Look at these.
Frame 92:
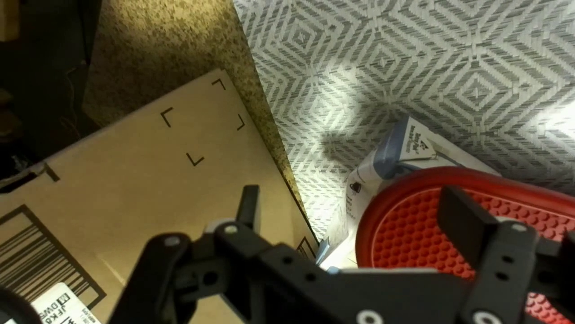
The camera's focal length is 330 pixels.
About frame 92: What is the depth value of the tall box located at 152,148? 254 mm
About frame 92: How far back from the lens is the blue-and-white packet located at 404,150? 233 mm
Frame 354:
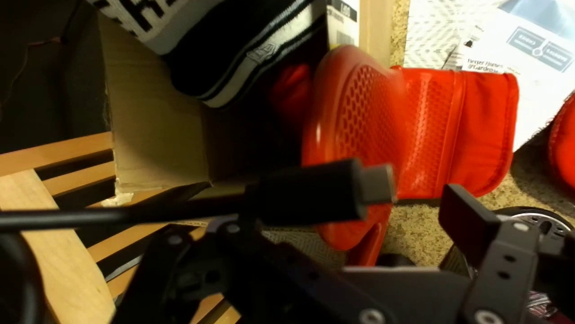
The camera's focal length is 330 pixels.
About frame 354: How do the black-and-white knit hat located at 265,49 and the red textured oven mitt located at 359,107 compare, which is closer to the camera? The red textured oven mitt
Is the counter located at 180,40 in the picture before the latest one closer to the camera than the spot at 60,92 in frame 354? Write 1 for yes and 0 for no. 1
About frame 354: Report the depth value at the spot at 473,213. 130 mm
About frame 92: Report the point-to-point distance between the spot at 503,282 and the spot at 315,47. 233 mm
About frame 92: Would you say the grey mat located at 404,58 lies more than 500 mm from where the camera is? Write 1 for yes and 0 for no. 0
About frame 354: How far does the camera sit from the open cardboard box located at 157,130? 289 mm
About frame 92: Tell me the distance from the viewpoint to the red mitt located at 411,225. 214 mm
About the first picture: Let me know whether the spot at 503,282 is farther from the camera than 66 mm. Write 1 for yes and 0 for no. 1
